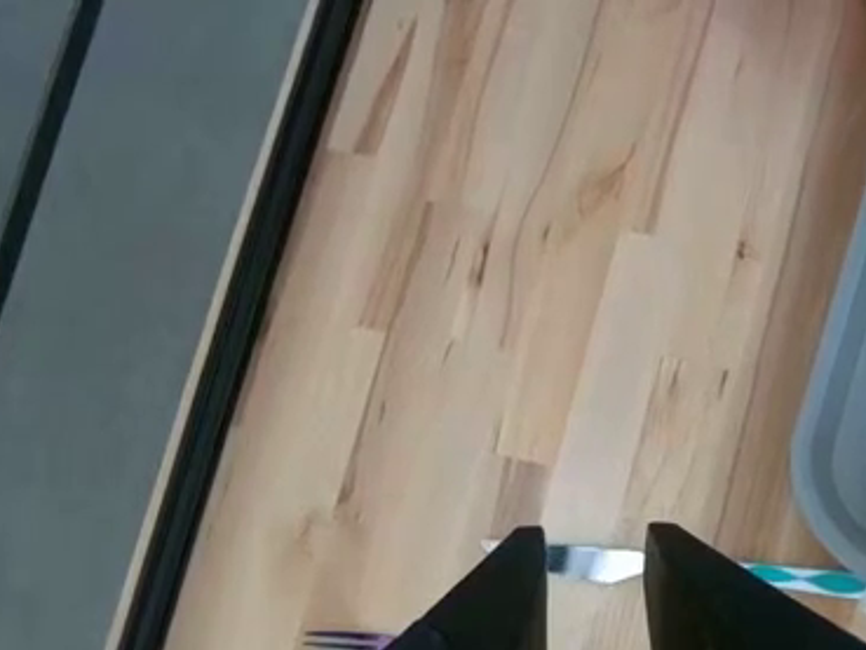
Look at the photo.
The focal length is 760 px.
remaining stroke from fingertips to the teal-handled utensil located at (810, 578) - 24.4 cm.
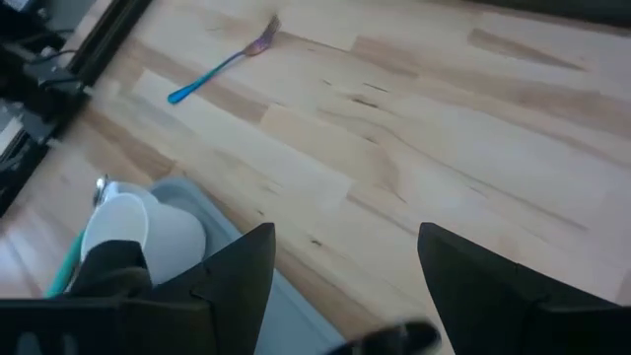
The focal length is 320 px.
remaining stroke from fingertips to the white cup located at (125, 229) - 17.4 cm.
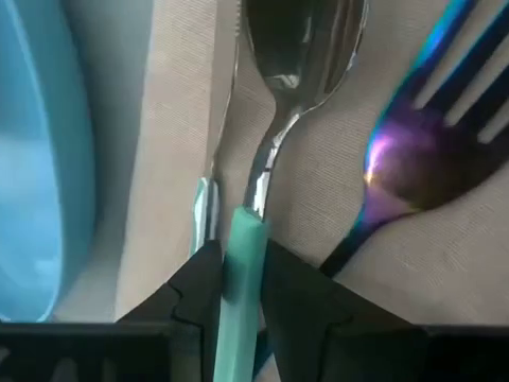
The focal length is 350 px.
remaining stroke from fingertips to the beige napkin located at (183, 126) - 0.9 cm.
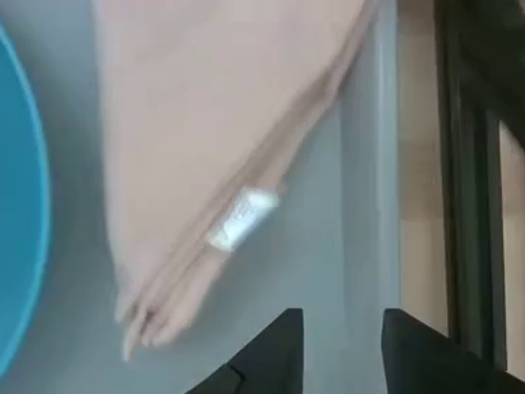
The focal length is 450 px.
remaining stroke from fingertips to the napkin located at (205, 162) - 9.8 cm.
